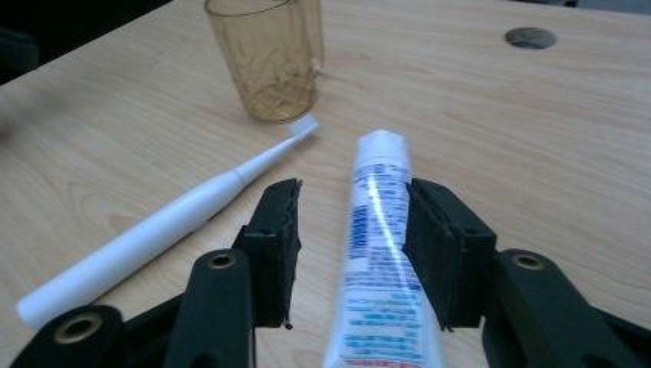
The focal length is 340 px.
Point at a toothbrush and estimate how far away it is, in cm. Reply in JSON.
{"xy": [86, 279], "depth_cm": 20.4}
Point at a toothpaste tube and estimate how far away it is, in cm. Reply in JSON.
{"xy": [386, 328], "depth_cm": 16.1}
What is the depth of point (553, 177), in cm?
23.0
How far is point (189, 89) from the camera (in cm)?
36.9
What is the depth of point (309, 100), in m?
0.31
